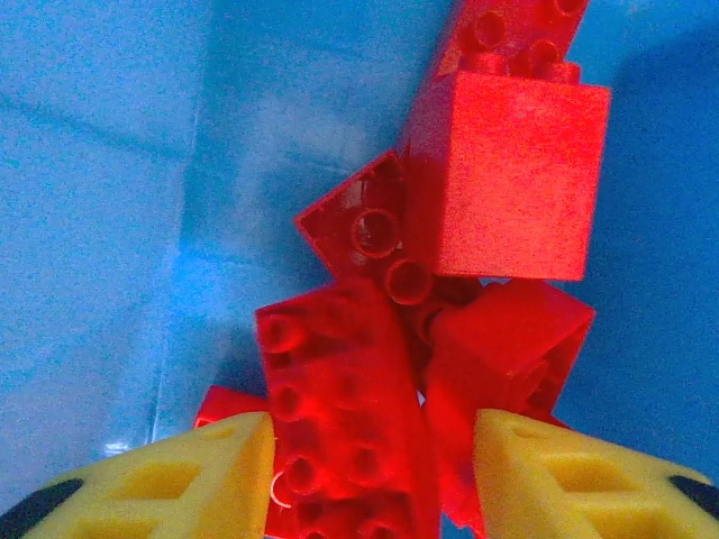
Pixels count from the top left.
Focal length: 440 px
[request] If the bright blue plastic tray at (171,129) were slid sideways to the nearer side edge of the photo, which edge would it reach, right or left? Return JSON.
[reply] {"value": "left"}
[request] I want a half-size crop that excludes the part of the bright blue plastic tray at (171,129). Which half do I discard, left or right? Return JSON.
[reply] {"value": "left"}
